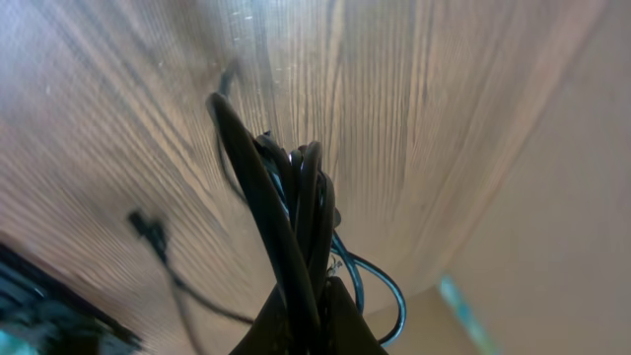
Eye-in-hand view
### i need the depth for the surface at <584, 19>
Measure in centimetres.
40.7 cm

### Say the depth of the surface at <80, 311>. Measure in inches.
15.8 in

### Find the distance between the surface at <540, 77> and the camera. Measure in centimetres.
45.9 cm

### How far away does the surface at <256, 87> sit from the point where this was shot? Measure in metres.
0.303 m

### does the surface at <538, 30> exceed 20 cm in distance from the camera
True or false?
true

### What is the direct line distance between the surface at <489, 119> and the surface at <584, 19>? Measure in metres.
0.160 m

